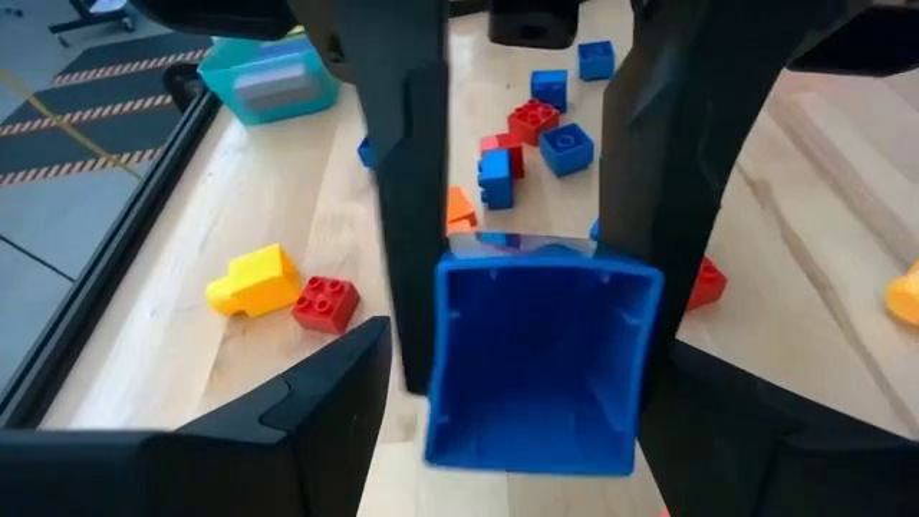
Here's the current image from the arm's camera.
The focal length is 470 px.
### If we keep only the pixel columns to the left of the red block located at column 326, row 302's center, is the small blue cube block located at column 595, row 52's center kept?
no

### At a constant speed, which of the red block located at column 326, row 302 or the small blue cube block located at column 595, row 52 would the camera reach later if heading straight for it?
the small blue cube block

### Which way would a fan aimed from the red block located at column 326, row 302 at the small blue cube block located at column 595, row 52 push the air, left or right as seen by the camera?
right

